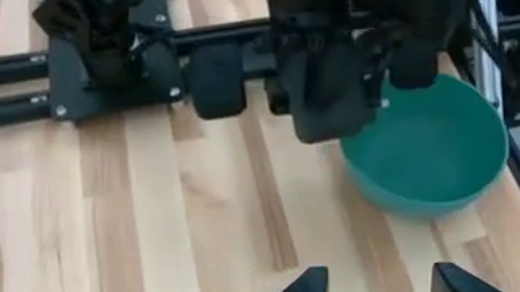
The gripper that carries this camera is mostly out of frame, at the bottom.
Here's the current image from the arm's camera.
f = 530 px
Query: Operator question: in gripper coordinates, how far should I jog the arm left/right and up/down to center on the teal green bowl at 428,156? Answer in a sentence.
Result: The alignment correction needed for the teal green bowl at 428,156 in the gripper frame is 8 cm right and 8 cm down.
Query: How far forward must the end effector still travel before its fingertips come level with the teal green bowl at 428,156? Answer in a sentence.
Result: Depth-wise, along the approach, the teal green bowl at 428,156 lies in front of the fingers by 40 cm.
